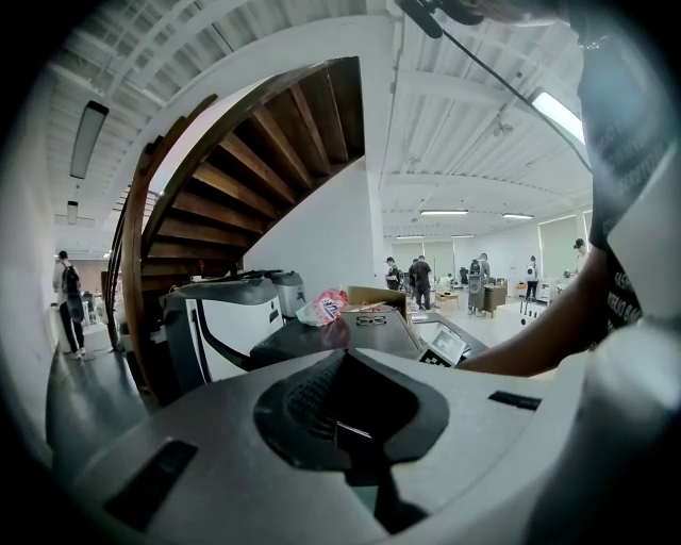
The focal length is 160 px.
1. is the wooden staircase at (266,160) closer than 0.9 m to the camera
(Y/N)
N.
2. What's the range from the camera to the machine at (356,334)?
Around 0.65 m.
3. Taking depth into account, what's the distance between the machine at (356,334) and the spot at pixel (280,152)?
Around 1.44 m.
